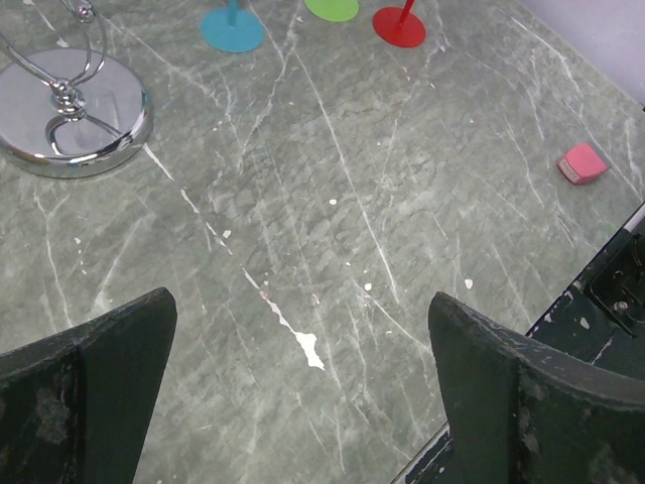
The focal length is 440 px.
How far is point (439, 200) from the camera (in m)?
0.47
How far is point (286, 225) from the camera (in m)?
0.42
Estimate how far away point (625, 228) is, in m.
0.51
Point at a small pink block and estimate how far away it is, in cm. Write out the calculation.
Position in the image: (582, 165)
Edges: (569, 151), (593, 179)
Apparent size = √((593 − 569)² + (179 − 151)²) = 37 px
True size ≈ 4.3 cm
Depth = focal length × true size / apparent size = 440 × 4.3 / 37 = 51.1 cm
